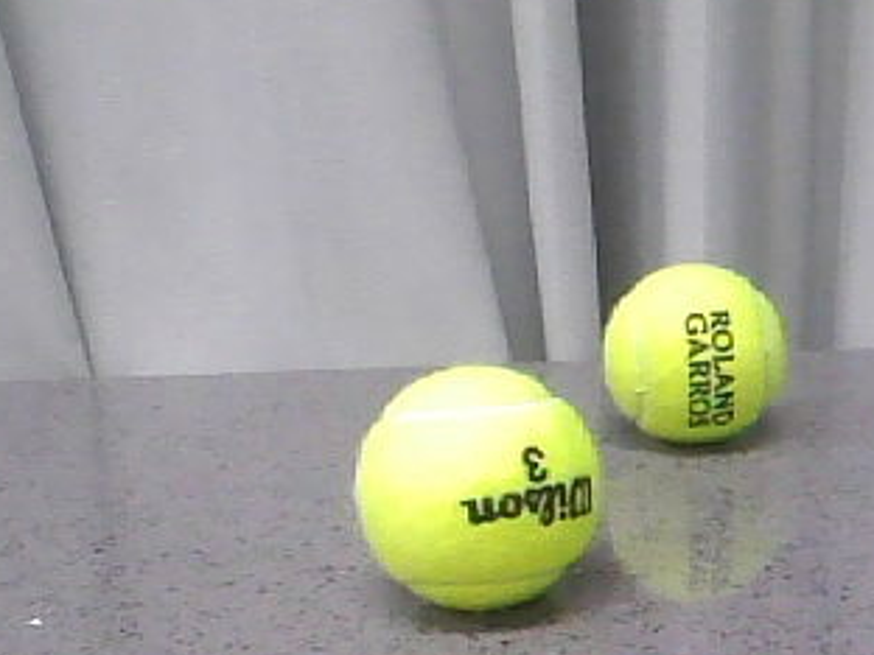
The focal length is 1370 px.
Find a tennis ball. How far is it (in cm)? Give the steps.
Location: (474, 471)
Edge pixels: (354, 487), (598, 487)
Apparent span = 598 - 354 = 244 px
True span ≈ 6.6 cm
Distance from the camera = focal length * true span / apparent span = 1370 * 6.6 / 244 = 37.1 cm
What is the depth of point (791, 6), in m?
0.620
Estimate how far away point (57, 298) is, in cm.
65.1
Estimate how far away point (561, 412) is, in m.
0.378
